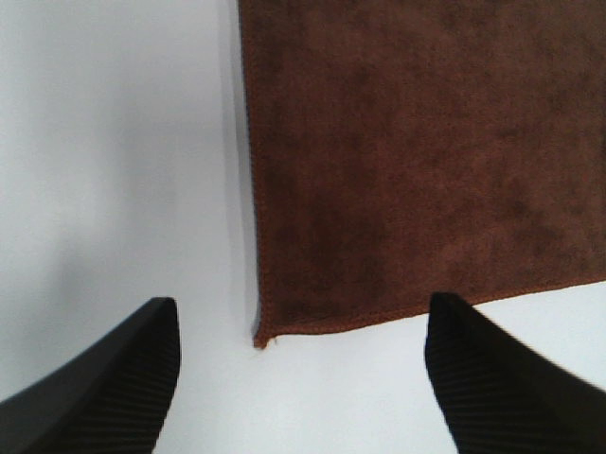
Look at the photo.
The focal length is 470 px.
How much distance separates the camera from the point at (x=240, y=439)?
The range from the camera to the point at (x=240, y=439) is 18.9 centimetres.
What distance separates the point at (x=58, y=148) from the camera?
The z-distance from the camera to the point at (x=58, y=148) is 16.2 centimetres.
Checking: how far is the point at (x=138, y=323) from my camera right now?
From the viewpoint of this photo, the point at (x=138, y=323) is 10.0 centimetres away.
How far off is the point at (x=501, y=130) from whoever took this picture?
In this image, the depth of the point at (x=501, y=130) is roughly 22.5 centimetres.
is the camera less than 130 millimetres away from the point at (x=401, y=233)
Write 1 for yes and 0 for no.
0
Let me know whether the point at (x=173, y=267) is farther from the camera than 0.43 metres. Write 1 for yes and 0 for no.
0
